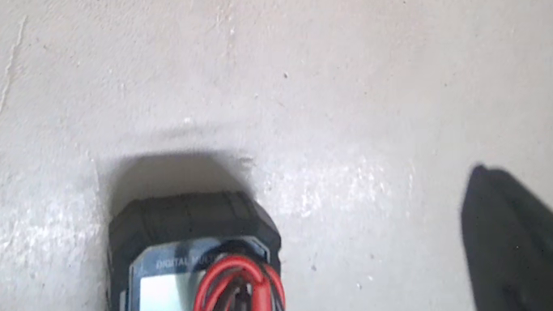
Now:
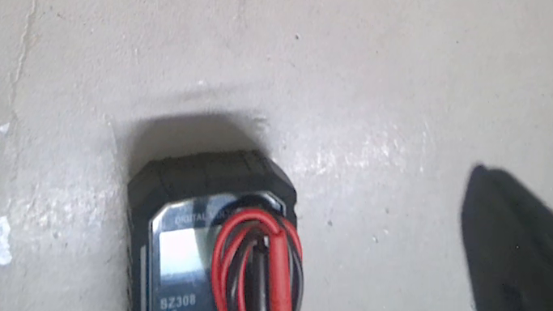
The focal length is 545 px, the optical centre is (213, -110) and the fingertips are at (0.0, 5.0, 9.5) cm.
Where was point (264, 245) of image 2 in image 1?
[247, 293]
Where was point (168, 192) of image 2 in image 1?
[150, 234]
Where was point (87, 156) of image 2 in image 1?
[69, 194]
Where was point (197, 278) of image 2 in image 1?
out of view
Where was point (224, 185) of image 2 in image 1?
[208, 228]
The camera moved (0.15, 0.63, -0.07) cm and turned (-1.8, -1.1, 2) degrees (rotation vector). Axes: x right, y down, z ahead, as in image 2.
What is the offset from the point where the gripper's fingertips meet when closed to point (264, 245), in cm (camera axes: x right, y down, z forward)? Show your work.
Same point in image 1: (247, 293)
Lens distortion: small, but non-square pixels can throw off triangulation
Depth ≈ 19.6 cm
Right of the camera ≈ 1.8 cm
Down from the camera ≈ 12.0 cm
Offset = (right, down, depth) − fingertips = (1.8, 12.0, 19.6) − (0.0, 5.0, 9.5) = (1.8, 7.0, 10.1) cm
Between the fingers? no
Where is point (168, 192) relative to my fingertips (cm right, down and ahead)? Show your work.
Same point in image 1: (150, 234)
Lens distortion: small, but non-square pixels can throw off triangulation
Depth ≈ 20.1 cm
Right of the camera ≈ -1.7 cm
Down from the camera ≈ 10.4 cm
Offset = (right, down, depth) − fingertips = (-1.7, 10.4, 20.1) − (0.0, 5.0, 9.5) = (-1.7, 5.4, 10.6) cm
Between the fingers? no
